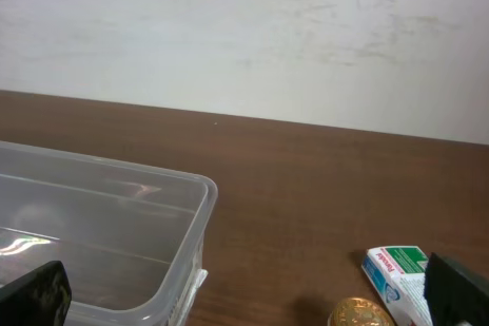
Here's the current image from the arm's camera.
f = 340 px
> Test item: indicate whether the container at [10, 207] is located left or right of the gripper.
left
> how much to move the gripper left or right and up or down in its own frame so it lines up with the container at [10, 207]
219mm left, 114mm down
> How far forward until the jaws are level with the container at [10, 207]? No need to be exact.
207mm
